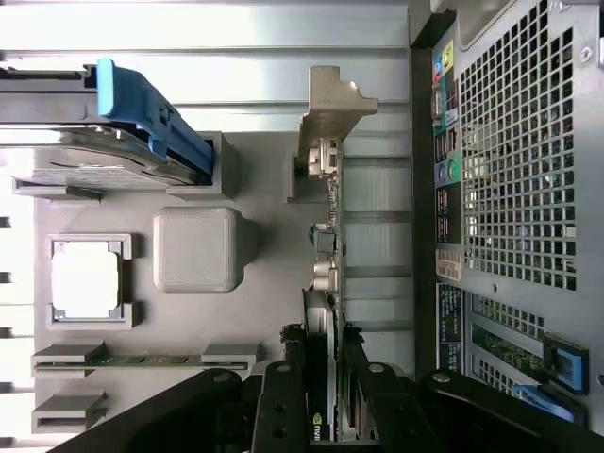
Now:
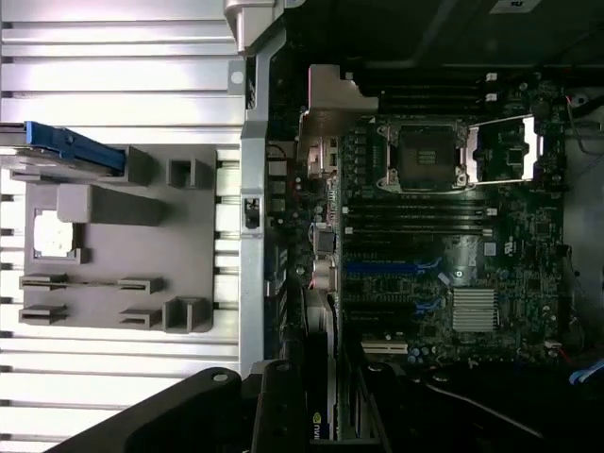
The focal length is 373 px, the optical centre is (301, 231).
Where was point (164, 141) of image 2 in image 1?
[257, 128]
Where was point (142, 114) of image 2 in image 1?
[219, 87]
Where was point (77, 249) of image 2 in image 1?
[126, 305]
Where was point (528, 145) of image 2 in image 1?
out of view
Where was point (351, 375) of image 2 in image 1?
on the gripper
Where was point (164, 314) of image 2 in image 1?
hidden
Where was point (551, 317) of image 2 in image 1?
out of view
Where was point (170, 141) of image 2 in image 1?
[266, 128]
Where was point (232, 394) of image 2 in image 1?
on the gripper
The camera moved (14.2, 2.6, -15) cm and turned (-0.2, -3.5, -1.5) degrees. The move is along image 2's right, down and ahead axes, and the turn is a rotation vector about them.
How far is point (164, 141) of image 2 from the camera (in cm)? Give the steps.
Same point in image 1: (257, 128)
Lens distortion: small
With the camera's turn undone = (257, 128) rotated by (0.2, 3.5, 1.5) degrees = (283, 126)
Shift in x = 283 − 164 = 119 px
Pixels from centre = 283 − 301 = -18 px
Depth = (focal length × move right − pixels from centre × move ahead) / shift = (373 × 14.2 − (-18) × (-15)) / 119 = (5296.6 − 270) / 119 = 5026.6 / 119 = 42.2 cm
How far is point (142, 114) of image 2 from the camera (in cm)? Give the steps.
Same point in image 1: (219, 87)
Lens distortion: small
With the camera's turn undone = (219, 87) rotated by (0.2, 3.5, 1.5) degrees = (246, 85)
Shift in x = 246 − 142 = 104 px
Pixels from centre = 246 − 301 = -55 px
Depth = (focal length × move right − pixels from centre × move ahead) / shift = (373 × 14.2 − (-55) × (-15)) / 104 = (5296.6 − 825) / 104 = 4471.6 / 104 = 43.0 cm
